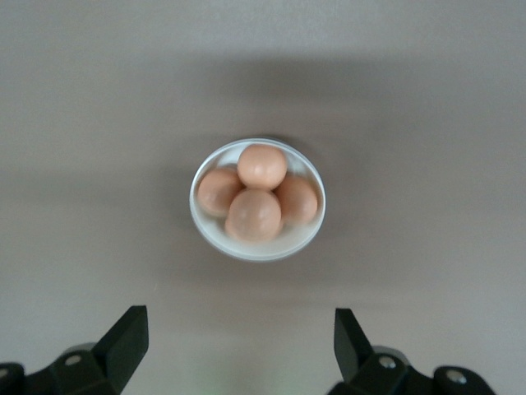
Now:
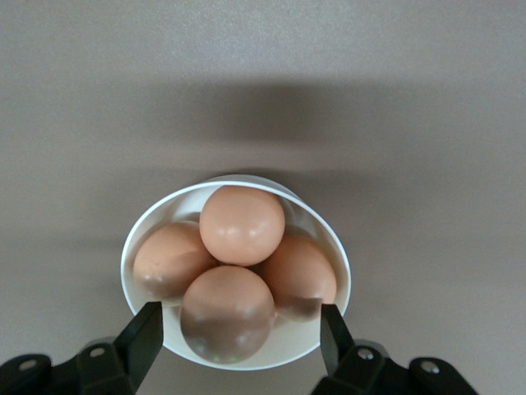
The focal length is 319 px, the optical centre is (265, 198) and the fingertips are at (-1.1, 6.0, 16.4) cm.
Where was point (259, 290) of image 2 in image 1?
[272, 203]
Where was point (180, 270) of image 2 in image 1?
[225, 193]
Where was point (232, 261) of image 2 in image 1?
[257, 187]
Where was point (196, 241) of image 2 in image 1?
[234, 178]
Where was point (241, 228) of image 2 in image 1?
[262, 168]
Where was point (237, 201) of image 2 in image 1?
[260, 153]
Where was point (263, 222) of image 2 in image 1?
[274, 165]
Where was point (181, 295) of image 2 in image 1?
[227, 206]
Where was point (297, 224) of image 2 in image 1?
[295, 170]
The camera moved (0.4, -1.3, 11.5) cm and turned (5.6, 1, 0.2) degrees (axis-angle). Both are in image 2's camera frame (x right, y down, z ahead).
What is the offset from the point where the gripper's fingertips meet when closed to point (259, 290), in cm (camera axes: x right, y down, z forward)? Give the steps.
Match in image 1: (272, 203)
Lens distortion: small
Without the rotation = (272, 203) rotated by (-5.6, -1, -0.2) degrees = (267, 234)
Shift in y = 234 - 290 = -56 px
Pixels from centre = 234 - 198 = 36 px
Depth = (focal length * move down - pixels from centre * move ahead) / shift = (319 * (-1.3) - 36 * 11.5) / (-56) = (-414.7 - 414) / (-56) = -828.7 / (-56) = 14.8 cm
Right of the camera = (x - centre x) * depth / focal length = (259 - 265) * 14.8 / 319 = -0.3 cm
Down from the camera = (y - centre y) * depth / focal length = (290 - 198) * 14.8 / 319 = 4.3 cm
Offset = (right, down, depth) - fingertips = (-0.3, 4.3, 14.8) - (-1.1, 6.0, 16.4) = (0.8, -1.7, -1.6) cm
Between the fingers? no
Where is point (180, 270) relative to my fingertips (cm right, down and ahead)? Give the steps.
Match in image 1: (225, 193)
Lens distortion: small
Without the rotation = (225, 193) rotated by (-5.6, -1, -0.2) degrees = (219, 224)
Shift in y = 224 - 270 = -46 px
Pixels from centre = 224 - 198 = 26 px
Depth = (focal length * move down - pixels from centre * move ahead) / shift = (319 * (-1.3) - 26 * 11.5) / (-46) = (-414.7 - 299) / (-46) = -713.7 / (-46) = 15.5 cm
Right of the camera = (x - centre x) * depth / focal length = (180 - 265) * 15.5 / 319 = -4.1 cm
Down from the camera = (y - centre y) * depth / focal length = (270 - 198) * 15.5 / 319 = 3.5 cm
Offset = (right, down, depth) - fingertips = (-4.1, 3.5, 15.5) - (-1.1, 6.0, 16.4) = (-3.0, -2.5, -0.9) cm
Between the fingers? no
